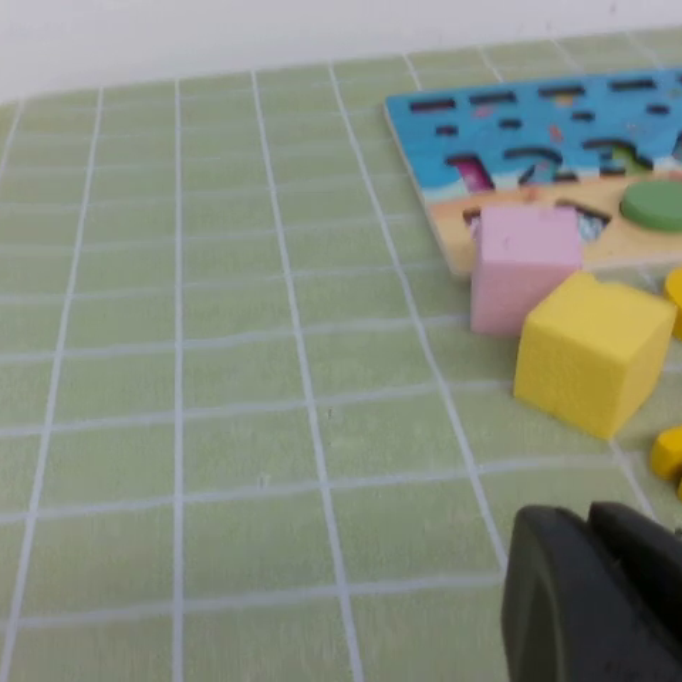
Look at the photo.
Let me know whether the yellow cube at (594, 341) exceeds 2.5 centimetres in width.
=> Yep.
As seen in the photo, which lies farther from the camera: the pink cube at (529, 245) or the board at (570, 141)?
=> The board.
Camera distance of the yellow cube at (594, 341)? No need to be exact. Write numbers in words.
=> Twenty-seven centimetres.
